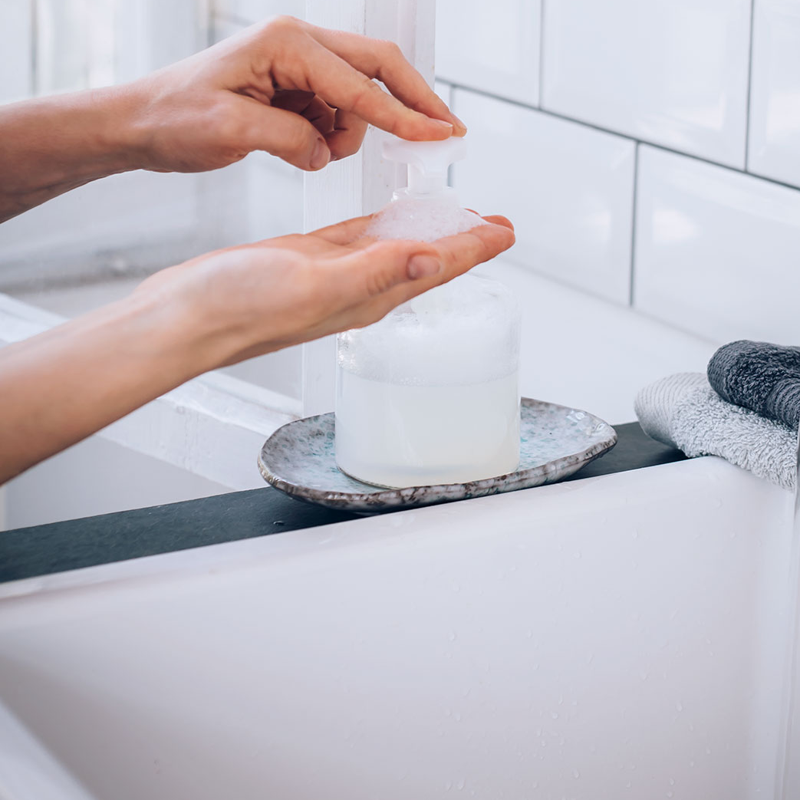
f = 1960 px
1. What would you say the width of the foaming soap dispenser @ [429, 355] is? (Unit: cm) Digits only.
7.2
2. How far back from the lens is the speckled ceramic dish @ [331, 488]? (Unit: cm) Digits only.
78.9
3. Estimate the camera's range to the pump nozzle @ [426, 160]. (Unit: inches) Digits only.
31.1
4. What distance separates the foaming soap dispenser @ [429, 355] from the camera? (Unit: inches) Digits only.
30.8
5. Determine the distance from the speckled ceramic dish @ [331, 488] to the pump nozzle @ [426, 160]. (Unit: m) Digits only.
0.137
